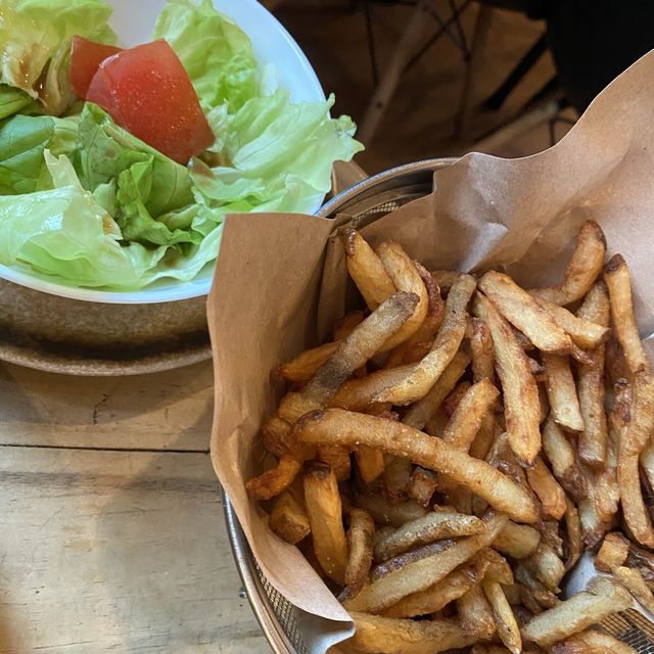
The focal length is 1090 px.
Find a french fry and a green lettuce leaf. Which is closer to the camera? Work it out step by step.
French fry: at (421, 456), depth: about 38.2 cm
Green lettuce leaf: at (123, 156), depth: about 44.3 cm
Compare the depths: 38.2 < 44.3
Answer: french fry
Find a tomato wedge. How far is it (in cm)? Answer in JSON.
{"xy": [153, 99], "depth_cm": 45.8}
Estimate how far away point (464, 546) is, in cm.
38.0
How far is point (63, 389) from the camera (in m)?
0.443
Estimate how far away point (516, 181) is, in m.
0.421
